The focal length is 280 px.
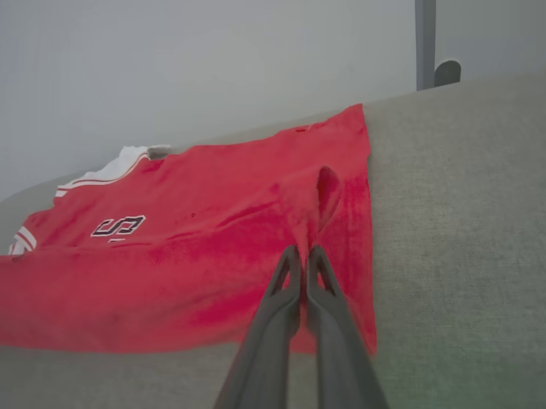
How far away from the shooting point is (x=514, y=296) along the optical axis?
0.456 feet

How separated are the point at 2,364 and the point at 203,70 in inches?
17.96

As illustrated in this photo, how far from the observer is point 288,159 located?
0.277 meters

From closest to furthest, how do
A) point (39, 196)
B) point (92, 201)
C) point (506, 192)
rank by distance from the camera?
point (506, 192) < point (92, 201) < point (39, 196)

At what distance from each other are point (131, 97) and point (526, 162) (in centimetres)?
61.6

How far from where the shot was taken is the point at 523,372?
0.121m

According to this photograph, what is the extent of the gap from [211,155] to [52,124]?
544 mm

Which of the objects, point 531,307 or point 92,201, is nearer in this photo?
point 531,307

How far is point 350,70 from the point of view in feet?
1.463

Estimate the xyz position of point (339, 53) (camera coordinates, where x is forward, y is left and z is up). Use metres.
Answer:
(0.427, -0.104, 0.236)

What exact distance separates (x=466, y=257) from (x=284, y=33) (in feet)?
1.321

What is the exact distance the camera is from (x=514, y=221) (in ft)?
0.530

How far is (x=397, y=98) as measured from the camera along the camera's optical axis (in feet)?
0.946

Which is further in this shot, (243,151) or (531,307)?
(243,151)

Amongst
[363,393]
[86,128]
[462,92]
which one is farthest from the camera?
[86,128]

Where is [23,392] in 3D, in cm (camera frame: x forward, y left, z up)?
(23.4, 20.1, -15.1)

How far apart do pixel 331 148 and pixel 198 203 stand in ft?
0.449

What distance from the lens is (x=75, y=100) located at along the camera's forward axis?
0.588 meters

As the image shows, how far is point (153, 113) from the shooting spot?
1.915ft

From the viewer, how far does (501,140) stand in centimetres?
20.3

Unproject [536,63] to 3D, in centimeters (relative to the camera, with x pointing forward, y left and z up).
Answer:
(43.9, -46.4, 25.1)

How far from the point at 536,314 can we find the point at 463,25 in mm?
489

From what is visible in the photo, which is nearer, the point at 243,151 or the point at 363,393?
the point at 363,393
